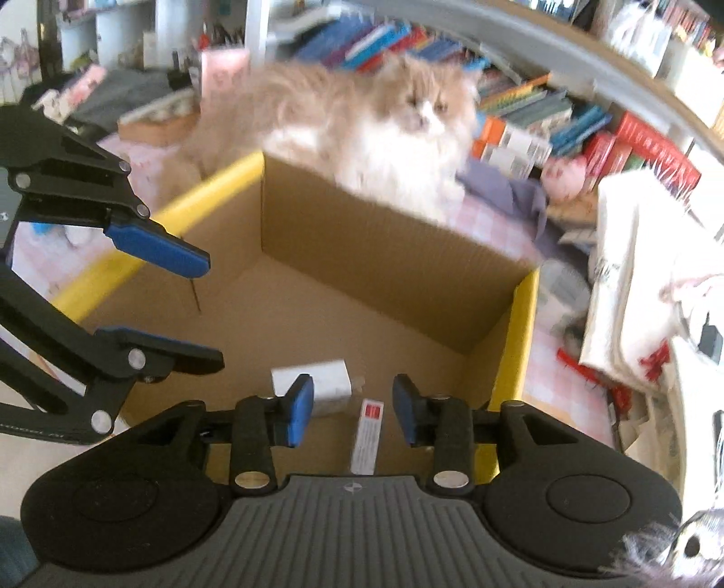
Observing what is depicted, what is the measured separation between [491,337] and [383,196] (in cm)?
22.1

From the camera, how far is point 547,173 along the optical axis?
444 mm

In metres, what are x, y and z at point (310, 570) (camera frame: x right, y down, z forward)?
(-0.005, 0.037, 0.035)

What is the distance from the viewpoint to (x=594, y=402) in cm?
28.4

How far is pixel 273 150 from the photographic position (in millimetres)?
351

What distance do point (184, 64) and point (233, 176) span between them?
853 millimetres

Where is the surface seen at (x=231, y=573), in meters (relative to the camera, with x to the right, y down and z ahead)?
(-0.016, 0.037, 0.032)

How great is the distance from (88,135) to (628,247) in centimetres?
92.4

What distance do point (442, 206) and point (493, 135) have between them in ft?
0.571

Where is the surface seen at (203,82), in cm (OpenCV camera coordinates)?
(-22.5, -33.6, 40.3)

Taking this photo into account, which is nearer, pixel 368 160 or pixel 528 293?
pixel 528 293

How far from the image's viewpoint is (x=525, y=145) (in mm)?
455

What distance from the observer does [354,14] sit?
0.471 meters

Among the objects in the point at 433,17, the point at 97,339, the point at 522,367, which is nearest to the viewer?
the point at 97,339

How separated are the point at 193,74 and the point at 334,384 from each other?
2.838 feet

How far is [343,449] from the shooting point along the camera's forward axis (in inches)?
9.06

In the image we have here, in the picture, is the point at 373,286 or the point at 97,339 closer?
the point at 97,339

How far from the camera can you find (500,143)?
18.35 inches

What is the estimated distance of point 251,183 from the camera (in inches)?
10.33

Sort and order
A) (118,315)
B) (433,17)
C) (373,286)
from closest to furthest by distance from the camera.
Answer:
(118,315) → (373,286) → (433,17)

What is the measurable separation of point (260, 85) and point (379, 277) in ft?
0.991

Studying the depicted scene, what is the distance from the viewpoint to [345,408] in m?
0.243
